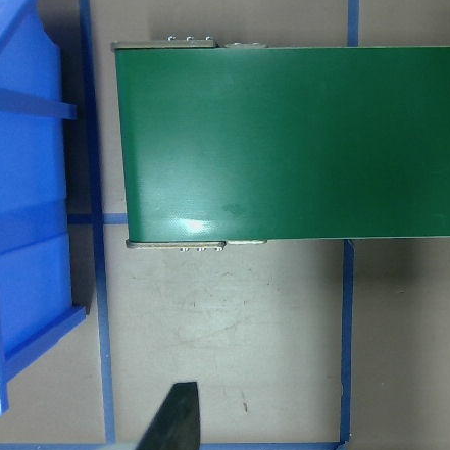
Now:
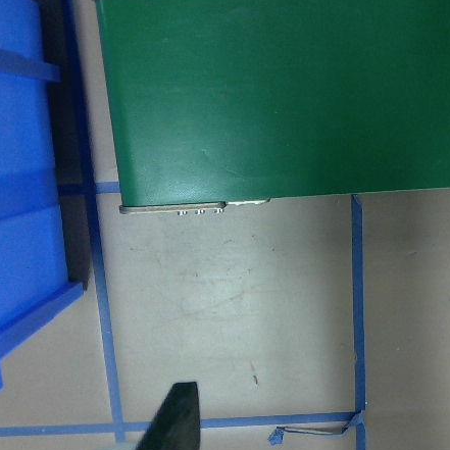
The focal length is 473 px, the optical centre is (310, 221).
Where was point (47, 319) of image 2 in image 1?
[51, 344]
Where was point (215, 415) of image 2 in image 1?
[205, 440]
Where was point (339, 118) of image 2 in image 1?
[335, 169]
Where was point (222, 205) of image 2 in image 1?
[223, 244]
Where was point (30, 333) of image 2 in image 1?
[35, 357]
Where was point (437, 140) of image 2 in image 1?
[425, 193]
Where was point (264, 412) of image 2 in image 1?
[252, 439]
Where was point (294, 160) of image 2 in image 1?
[291, 206]
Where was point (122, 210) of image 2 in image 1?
[129, 244]
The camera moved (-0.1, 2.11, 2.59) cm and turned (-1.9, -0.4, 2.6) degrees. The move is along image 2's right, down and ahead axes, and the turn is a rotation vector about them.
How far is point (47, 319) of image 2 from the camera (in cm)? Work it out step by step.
Match in image 1: (51, 344)
Lens distortion: small
With the camera's turn undone = (51, 344) rotated by (1.9, 0.4, -2.6) degrees = (63, 338)
Shift in y = 338 - 319 = 19 px
Pixels from centre = 338 - 221 = 117 px
Depth = (focal length × move down - pixels from centre × move ahead) / shift = (473 × 2.11 - 117 × 2.59) / 19 = (998.03 - 303.03) / 19 = 695 / 19 = 36.6 cm
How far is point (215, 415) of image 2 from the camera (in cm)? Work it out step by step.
Match in image 1: (205, 440)
Lens distortion: small
With the camera's turn undone = (205, 440) rotated by (1.9, 0.4, -2.6) degrees = (219, 425)
Shift in y = 425 - 415 = 10 px
Pixels from centre = 425 - 221 = 204 px
Depth = (focal length × move down - pixels from centre × move ahead) / shift = (473 × 2.11 - 204 × 2.59) / 10 = (998.03 - 528.36) / 10 = 469.67 / 10 = 47.0 cm
